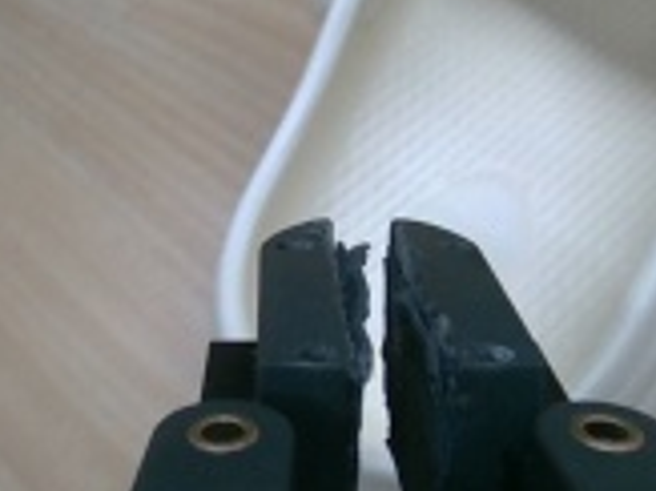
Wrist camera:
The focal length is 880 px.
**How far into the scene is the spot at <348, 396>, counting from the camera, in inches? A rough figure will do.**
About 3 inches.

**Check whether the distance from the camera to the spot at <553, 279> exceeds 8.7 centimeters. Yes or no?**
yes

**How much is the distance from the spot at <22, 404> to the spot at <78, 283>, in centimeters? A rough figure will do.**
~3 centimeters

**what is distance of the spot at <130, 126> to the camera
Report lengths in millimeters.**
It's about 239 millimeters away.

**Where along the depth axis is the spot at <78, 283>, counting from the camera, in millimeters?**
It's 217 millimeters away.

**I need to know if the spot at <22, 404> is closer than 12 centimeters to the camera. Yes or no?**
no

